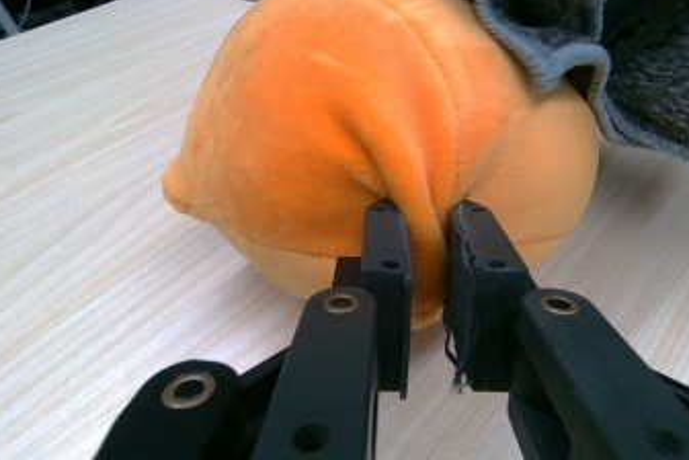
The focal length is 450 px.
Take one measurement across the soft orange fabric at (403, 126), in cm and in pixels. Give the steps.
Actual size ≈ 9.5 cm
Edge pixels: (280, 286), (480, 28)
Size in the image = sqrt((480 - 280)^2 + (286 - 28)^2) = 326 px
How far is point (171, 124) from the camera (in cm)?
25.5
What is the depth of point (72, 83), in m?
0.289
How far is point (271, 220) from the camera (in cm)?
12.1
